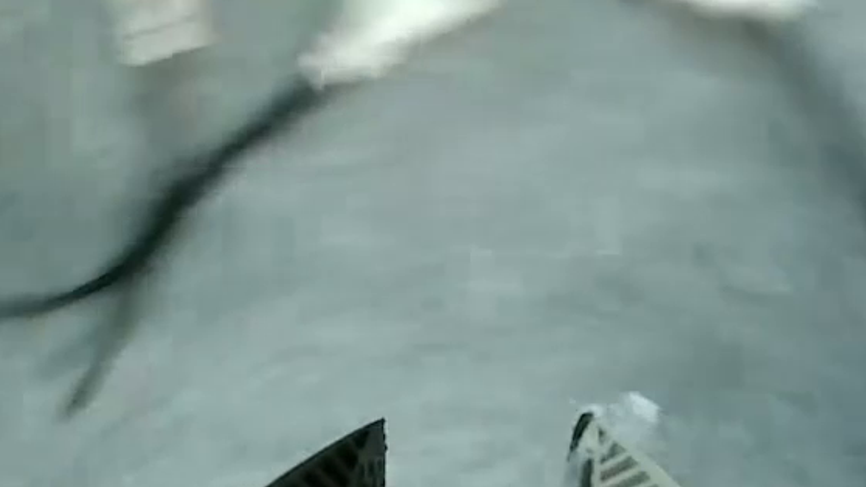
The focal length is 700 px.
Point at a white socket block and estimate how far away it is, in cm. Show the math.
Pixel: (160, 6)
Opposite edges: (114, 18), (207, 0)
Size in the image = √((207 - 114)² + (18 - 0)²) = 95 px
Real size ≈ 2.5 cm
Depth = focal length · real size / size in the image = 700 · 2.5 / 95 = 18.4 cm
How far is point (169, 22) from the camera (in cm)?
18.3
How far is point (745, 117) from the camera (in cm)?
18.3
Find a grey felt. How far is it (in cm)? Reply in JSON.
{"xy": [581, 208], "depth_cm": 19.2}
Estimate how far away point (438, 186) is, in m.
0.192
